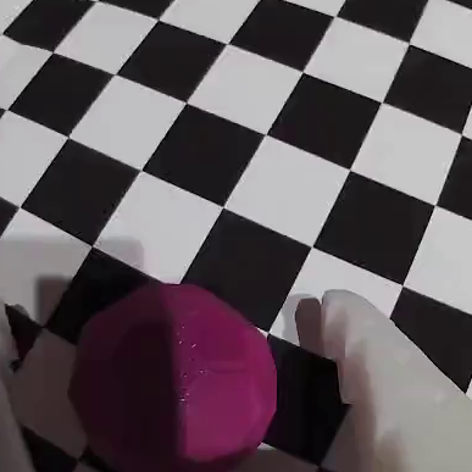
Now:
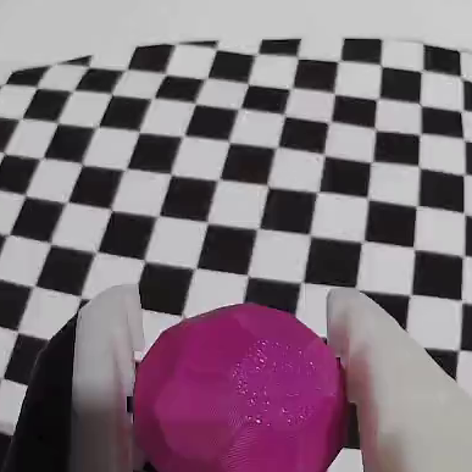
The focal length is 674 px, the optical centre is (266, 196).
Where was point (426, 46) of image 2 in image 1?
out of view
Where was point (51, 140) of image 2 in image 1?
[400, 72]
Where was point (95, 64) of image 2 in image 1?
out of view
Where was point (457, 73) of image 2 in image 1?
out of view
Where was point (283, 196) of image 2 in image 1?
out of view
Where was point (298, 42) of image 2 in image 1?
out of view
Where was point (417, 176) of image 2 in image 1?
out of view
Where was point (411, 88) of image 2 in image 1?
out of view
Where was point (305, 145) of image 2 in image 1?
out of view
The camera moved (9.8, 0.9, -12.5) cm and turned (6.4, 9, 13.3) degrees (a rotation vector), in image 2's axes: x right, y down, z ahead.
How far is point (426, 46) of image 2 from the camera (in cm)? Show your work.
In image 1: out of view, so can't triangulate
Estimated depth ≈ 32.0 cm
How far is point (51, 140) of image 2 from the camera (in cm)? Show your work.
In image 1: (400, 72)
Lens distortion: too large to triangulate
Estimated depth ≈ 28.7 cm
